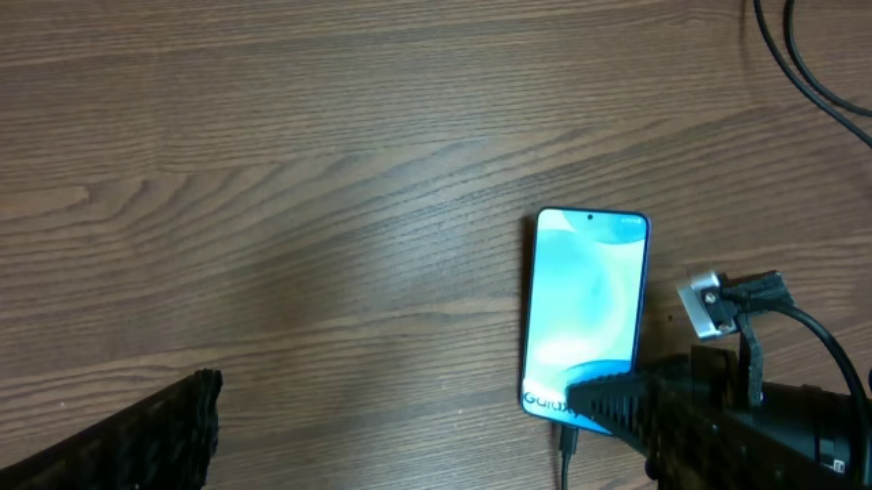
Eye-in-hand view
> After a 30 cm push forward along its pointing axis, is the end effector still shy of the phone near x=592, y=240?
No.
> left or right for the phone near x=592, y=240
Right.
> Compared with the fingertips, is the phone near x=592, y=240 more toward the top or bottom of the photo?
Top.
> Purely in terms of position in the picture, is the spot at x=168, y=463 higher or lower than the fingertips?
Lower.
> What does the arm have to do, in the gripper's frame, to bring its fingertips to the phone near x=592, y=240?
Right: 11.2 cm; down: 6.5 cm; forward: 21.9 cm.
